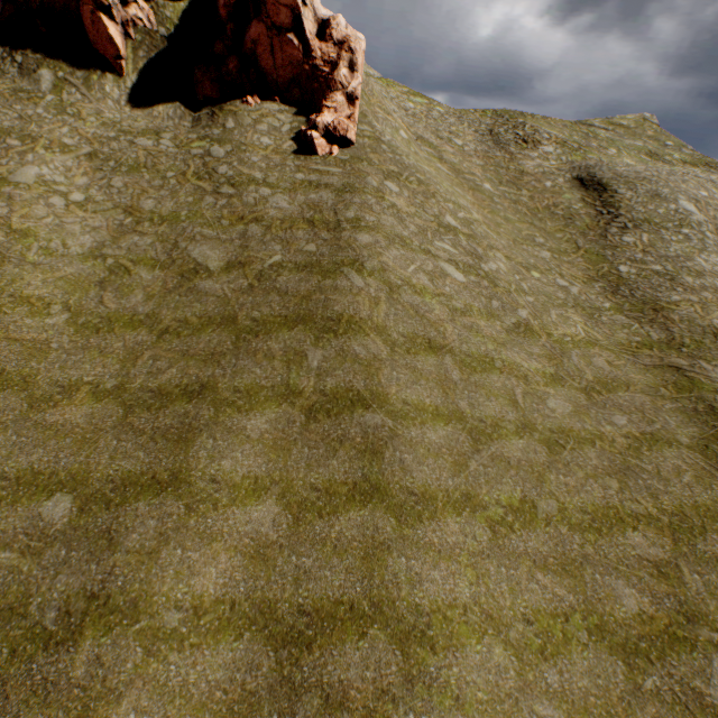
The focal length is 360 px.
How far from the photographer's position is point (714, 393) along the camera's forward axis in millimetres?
16109

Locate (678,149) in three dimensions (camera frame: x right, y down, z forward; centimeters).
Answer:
(4198, -2752, 4722)

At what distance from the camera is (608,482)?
12859 mm

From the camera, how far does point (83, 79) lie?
67.6ft

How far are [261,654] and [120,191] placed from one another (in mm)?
20308

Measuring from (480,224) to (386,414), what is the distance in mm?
16408

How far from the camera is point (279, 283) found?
15.4m

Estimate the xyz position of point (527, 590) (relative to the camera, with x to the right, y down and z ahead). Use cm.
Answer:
(478, 656, 1016)

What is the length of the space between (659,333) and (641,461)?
9559 millimetres

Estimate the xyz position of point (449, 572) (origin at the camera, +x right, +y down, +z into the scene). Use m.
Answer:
(2.51, 5.95, 9.99)

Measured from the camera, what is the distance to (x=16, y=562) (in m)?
9.30

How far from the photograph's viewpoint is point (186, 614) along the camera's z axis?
8.79 m

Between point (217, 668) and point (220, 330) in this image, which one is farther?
point (220, 330)

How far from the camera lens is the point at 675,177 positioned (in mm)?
31500

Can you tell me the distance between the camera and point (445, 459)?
40.0ft

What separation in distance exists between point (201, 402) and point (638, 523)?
15136 millimetres

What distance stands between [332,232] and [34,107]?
57.8 feet

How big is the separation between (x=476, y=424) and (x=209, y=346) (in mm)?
10486

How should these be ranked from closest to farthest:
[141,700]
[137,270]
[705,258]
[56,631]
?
[141,700] < [56,631] < [137,270] < [705,258]

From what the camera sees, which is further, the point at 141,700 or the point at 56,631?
the point at 56,631

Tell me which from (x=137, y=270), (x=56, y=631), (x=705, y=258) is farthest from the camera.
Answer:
(x=705, y=258)

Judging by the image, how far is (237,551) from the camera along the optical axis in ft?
32.0

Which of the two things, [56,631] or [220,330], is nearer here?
[56,631]
